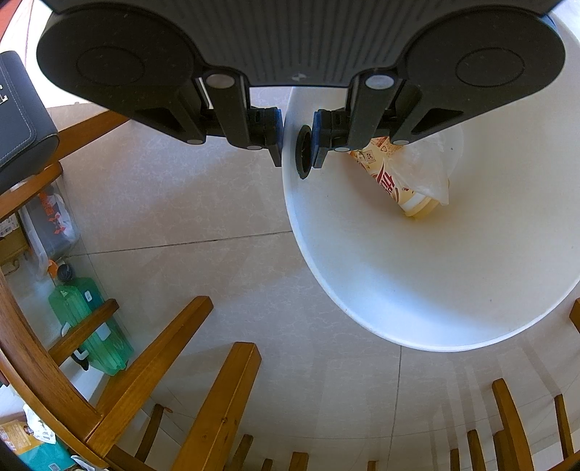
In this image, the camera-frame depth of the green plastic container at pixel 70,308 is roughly 24 in.
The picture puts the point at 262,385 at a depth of 25 in.
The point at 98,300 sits 27 in from the camera.
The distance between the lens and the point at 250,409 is 28 in.
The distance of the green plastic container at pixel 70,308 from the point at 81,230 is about 10 in.
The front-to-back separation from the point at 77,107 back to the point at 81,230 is 6 in.
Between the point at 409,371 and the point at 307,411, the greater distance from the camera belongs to the point at 307,411.
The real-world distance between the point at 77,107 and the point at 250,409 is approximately 41 in.
